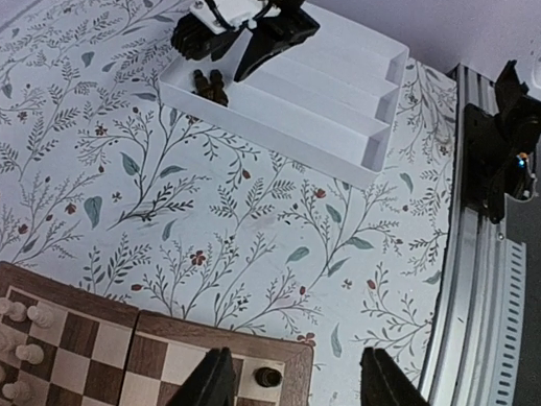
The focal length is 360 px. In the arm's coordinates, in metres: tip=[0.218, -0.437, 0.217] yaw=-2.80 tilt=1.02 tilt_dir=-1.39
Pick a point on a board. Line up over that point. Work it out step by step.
Board: at (170, 345)
Where the gripper would land: (239, 374)
Offset right in the picture: about -0.054 m
Offset up in the picture: about 0.017 m
Picture right, in the arm's axes = (cos(yaw), sin(yaw)) = (cos(-2.80), sin(-2.80)) = (-0.942, -0.335)
Picture up, in the arm's axes = (-sin(yaw), cos(yaw)) = (0.335, -0.942)
Move = offset right * picture right + offset up * picture up = -0.054 * (-0.942, -0.335) + 0.017 * (0.335, -0.942) = (0.057, 0.002) m
Target = tip + move = (0.218, -0.437) + (0.057, 0.002) = (0.275, -0.435) m
Distance to move = sqrt(0.057^2 + 0.002^2) = 0.057 m
Already lined up (within 0.02 m)? 0.057 >= 0.02, so no
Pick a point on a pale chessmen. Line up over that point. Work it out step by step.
Pale chessmen: at (5, 308)
Where the gripper would land: (239, 374)
Offset right in the picture: about -0.185 m
Offset up in the picture: about 0.018 m
Picture right, in the arm's axes = (cos(yaw), sin(yaw)) = (cos(-2.80), sin(-2.80)) = (-0.942, -0.335)
Picture up, in the arm's axes = (-sin(yaw), cos(yaw)) = (0.335, -0.942)
Move = offset right * picture right + offset up * picture up = -0.185 * (-0.942, -0.335) + 0.018 * (0.335, -0.942) = (0.180, 0.045) m
Target = tip + move = (0.218, -0.437) + (0.180, 0.045) = (0.398, -0.392) m
Distance to move = sqrt(0.180^2 + 0.045^2) = 0.186 m
Already lined up (within 0.02 m)? 0.186 >= 0.02, so no
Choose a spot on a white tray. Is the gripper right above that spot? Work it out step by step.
White tray: at (319, 104)
Where the gripper would land: (239, 374)
Offset right in the picture: about 0.075 m
Offset up in the picture: about 0.300 m
Picture right, in the arm's axes = (cos(yaw), sin(yaw)) = (cos(-2.80), sin(-2.80)) = (-0.942, -0.335)
Picture up, in the arm's axes = (-sin(yaw), cos(yaw)) = (0.335, -0.942)
Move = offset right * picture right + offset up * picture up = 0.075 * (-0.942, -0.335) + 0.300 * (0.335, -0.942) = (0.030, -0.308) m
Target = tip + move = (0.218, -0.437) + (0.030, -0.308) = (0.248, -0.745) m
Distance to move = sqrt(0.030^2 + (-0.308)^2) = 0.309 m
Lined up (within 0.02 m)? 0.309 >= 0.02, so no
